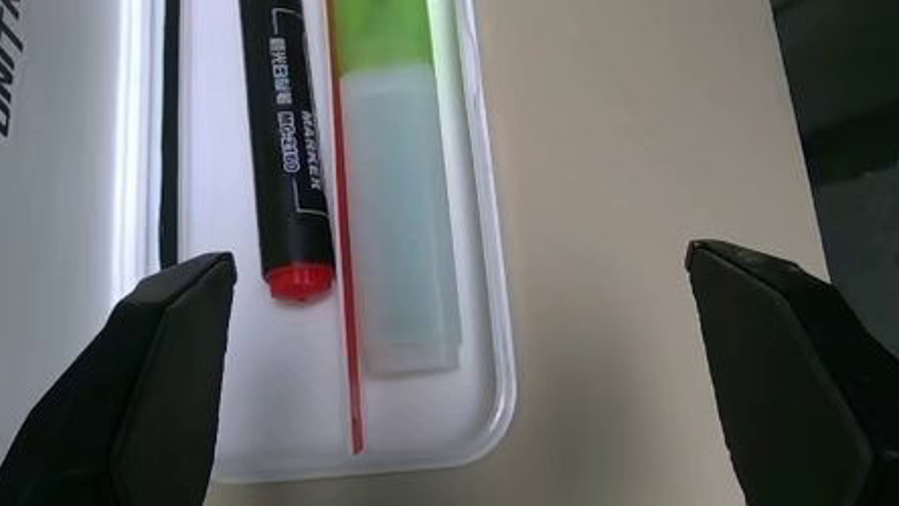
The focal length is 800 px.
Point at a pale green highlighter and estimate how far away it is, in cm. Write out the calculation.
Position in the image: (405, 162)
Endpoints: (344, 171), (445, 161)
Apparent size = √((445 − 344)² + (171 − 161)²) = 101 px
Physical size ≈ 2.6 cm
Distance = focal length × physical size / apparent size = 800 × 2.6 / 101 = 20.6 cm
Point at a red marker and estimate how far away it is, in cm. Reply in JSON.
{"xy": [284, 122], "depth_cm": 20.5}
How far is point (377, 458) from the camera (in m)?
0.19
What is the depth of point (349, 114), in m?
0.21
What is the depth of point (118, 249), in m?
0.20
